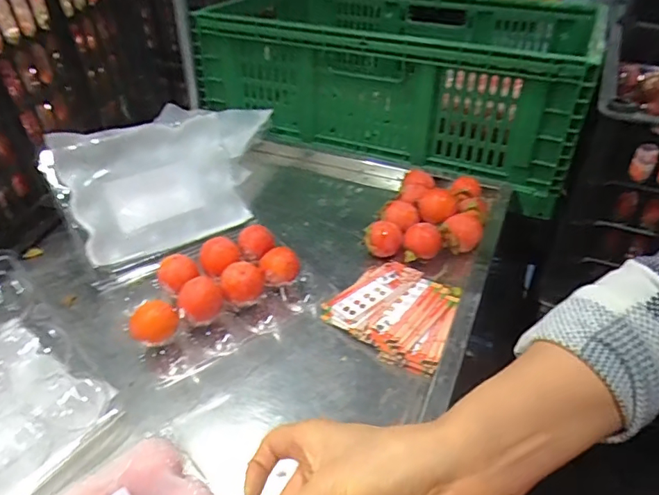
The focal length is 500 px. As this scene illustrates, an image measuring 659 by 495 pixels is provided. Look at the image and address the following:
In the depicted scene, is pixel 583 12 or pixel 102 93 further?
pixel 583 12

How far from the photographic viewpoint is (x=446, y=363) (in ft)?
1.454

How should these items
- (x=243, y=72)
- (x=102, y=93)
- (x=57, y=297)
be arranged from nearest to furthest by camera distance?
(x=57, y=297) → (x=102, y=93) → (x=243, y=72)

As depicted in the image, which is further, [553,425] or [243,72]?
[243,72]

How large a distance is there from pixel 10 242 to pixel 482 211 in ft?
1.890

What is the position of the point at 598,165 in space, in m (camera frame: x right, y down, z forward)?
(0.319, -0.098, 0.594)

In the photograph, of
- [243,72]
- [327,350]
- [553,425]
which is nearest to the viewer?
[553,425]

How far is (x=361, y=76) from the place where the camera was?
721mm

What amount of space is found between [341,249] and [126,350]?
0.878 ft

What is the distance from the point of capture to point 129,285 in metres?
0.522

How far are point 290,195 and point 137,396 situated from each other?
356 mm

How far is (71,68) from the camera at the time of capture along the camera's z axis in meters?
0.673

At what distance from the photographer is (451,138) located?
2.422 feet

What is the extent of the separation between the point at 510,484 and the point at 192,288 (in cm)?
32.3

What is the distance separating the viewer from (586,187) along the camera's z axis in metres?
0.614

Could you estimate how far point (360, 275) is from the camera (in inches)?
22.49

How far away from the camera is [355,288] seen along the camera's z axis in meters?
0.546

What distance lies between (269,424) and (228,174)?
31.2cm

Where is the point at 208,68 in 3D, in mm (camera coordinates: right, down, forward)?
(-197, -292, 817)

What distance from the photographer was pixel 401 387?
449mm

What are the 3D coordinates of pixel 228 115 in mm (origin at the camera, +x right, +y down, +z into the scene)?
(-156, -205, 776)

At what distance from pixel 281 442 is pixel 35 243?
458 mm
